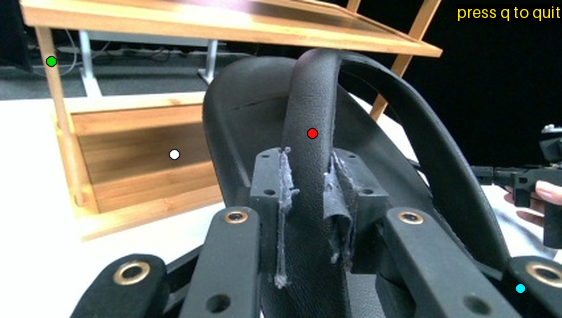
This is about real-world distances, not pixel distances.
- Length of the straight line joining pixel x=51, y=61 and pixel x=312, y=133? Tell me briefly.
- About 194 mm.
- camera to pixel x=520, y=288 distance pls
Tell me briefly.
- Close to 57 mm.
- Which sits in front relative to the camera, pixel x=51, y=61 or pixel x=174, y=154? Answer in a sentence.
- The nearer one is pixel x=51, y=61.
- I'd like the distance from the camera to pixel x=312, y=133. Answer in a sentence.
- It's roughly 112 mm from the lens.
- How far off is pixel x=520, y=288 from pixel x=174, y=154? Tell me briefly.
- About 359 mm apart.
